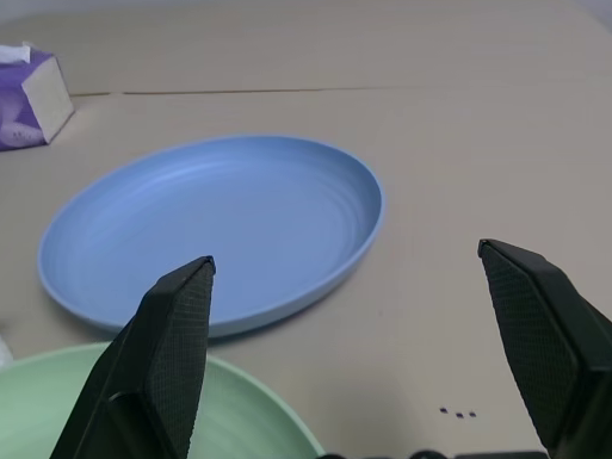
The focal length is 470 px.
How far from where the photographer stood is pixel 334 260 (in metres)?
0.26

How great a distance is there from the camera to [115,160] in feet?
1.32

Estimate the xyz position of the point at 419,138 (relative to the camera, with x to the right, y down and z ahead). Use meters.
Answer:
(0.091, -0.073, 0.377)

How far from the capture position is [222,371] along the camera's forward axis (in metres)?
0.19

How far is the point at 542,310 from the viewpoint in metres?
0.09

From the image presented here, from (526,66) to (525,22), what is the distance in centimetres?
17.8

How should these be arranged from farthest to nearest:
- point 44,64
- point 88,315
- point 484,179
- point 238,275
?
point 44,64, point 484,179, point 238,275, point 88,315

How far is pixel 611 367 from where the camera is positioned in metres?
0.07

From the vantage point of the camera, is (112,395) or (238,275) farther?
(238,275)

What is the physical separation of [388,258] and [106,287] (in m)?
0.15

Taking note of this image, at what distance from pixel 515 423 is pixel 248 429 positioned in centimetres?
10.1

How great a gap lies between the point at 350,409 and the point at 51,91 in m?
0.44

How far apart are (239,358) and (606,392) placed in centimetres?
16.1

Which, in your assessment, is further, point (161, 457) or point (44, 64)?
point (44, 64)

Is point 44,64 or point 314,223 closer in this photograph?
point 314,223

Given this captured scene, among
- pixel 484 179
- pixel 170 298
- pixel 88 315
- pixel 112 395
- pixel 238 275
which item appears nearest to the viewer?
pixel 112 395

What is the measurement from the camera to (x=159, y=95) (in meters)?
0.54

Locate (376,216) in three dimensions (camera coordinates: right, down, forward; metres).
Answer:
(0.039, -0.007, 0.262)

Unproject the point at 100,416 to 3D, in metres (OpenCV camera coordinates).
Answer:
(-0.033, 0.030, 0.075)

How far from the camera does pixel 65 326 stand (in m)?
0.24

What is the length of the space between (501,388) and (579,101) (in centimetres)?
32.3

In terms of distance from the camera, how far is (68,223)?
28.6 cm

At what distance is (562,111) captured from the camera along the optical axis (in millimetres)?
393
